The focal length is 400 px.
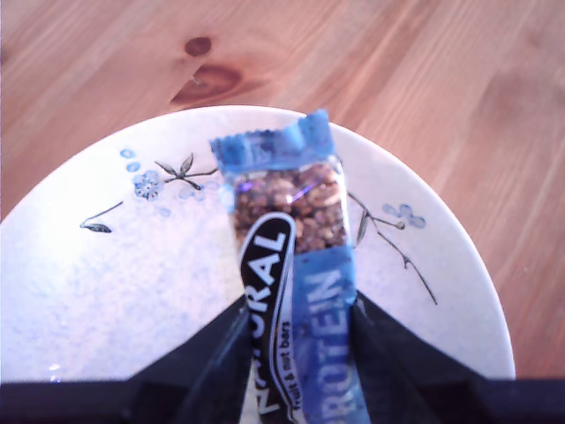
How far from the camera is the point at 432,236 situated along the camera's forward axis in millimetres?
156

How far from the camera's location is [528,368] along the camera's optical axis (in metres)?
0.169

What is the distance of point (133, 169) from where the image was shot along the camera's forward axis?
17.0cm

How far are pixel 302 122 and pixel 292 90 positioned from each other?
0.346ft

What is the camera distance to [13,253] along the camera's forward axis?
0.150m

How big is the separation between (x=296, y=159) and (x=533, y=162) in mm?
148

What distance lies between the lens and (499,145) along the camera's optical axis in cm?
20.4

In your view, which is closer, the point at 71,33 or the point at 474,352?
the point at 474,352

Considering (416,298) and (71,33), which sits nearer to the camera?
(416,298)

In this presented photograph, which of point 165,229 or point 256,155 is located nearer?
point 256,155

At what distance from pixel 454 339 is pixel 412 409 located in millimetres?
82

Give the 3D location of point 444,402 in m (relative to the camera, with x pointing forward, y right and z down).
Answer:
(0.065, 0.025, 0.030)

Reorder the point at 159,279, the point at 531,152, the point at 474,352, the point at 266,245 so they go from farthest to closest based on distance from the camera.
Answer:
the point at 531,152, the point at 159,279, the point at 474,352, the point at 266,245

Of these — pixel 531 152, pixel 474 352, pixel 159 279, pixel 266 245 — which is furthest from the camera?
pixel 531 152

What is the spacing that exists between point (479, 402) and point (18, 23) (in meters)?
0.291

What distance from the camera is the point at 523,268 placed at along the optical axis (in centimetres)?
18.3

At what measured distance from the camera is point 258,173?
0.116 m

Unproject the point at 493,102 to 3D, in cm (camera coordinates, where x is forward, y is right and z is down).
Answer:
(21.3, 10.9, -6.0)

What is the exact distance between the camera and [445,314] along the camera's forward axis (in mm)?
155

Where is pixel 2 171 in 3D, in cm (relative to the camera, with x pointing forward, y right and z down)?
(20.0, -14.3, -2.3)

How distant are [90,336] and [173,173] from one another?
0.247 ft

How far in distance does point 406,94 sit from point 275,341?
0.158 m

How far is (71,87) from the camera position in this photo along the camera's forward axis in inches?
8.53
